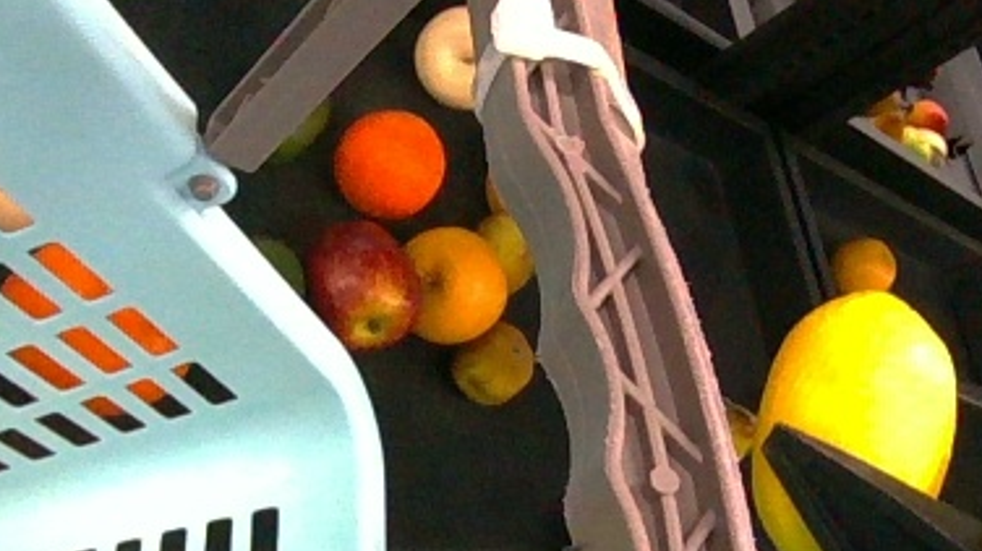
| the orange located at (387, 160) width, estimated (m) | 0.08 |
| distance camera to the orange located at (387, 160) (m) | 0.72 |
